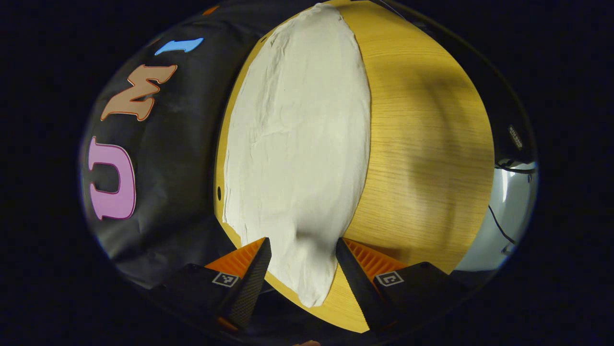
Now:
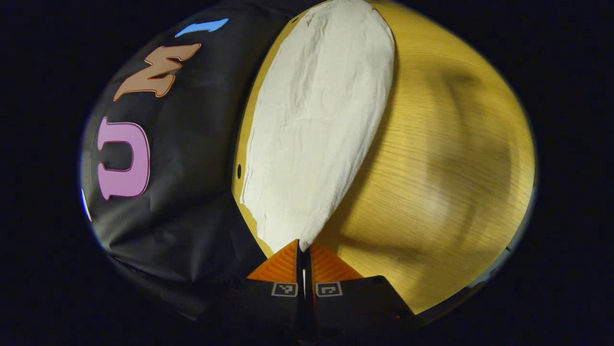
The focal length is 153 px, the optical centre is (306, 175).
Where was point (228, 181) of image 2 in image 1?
[210, 204]
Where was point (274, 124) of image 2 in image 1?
[245, 143]
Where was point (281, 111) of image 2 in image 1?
[250, 131]
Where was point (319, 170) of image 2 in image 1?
[284, 176]
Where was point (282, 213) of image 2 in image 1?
[261, 222]
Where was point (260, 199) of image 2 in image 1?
[240, 214]
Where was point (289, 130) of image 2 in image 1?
[258, 147]
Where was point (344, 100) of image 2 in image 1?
[297, 114]
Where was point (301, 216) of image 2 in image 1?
[276, 219]
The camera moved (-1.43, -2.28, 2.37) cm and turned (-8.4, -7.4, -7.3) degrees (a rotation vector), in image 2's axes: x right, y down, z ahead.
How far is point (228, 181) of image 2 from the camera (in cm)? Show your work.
In image 1: (210, 204)
Lens distortion: too large to triangulate
Depth by eye ≈ 56.8 cm
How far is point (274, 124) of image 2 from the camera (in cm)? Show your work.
In image 1: (245, 143)
Lens distortion: too large to triangulate
Depth by eye ≈ 25.1 cm
